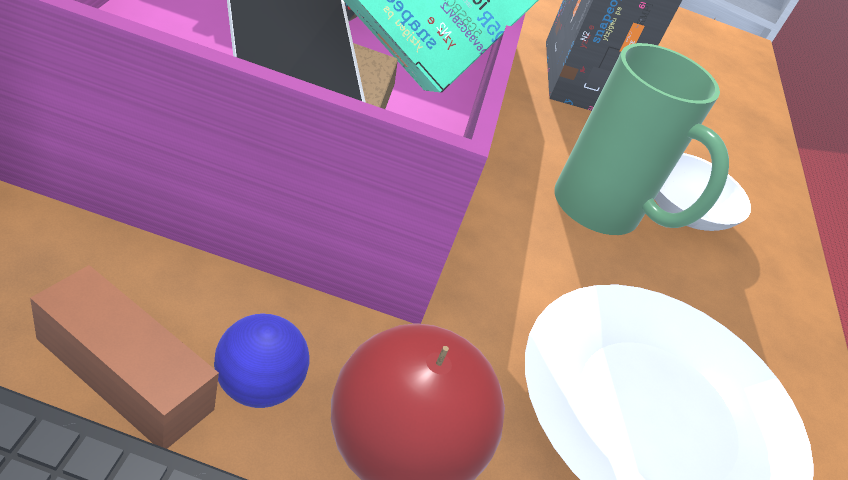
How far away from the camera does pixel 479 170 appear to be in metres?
0.34

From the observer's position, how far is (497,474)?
356 millimetres

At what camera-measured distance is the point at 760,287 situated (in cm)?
51.5

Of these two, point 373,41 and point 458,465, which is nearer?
point 458,465

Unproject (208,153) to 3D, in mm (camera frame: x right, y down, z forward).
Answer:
(-105, -42, 363)

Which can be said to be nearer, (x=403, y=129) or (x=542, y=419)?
(x=403, y=129)

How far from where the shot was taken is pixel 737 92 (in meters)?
0.73

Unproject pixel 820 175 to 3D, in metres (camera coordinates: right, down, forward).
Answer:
(1.098, -0.179, 2.060)

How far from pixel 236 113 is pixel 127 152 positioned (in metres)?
0.07

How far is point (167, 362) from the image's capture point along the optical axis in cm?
31.9

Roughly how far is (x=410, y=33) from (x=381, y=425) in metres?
0.23

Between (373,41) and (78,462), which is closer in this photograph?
(78,462)

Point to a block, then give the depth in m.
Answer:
[125,356], 0.316 m

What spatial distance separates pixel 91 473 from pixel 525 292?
0.841 ft

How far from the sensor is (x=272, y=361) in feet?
1.06

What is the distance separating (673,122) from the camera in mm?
448

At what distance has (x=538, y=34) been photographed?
706mm

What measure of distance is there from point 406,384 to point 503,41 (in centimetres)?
21.1

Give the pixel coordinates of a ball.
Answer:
(261,360)
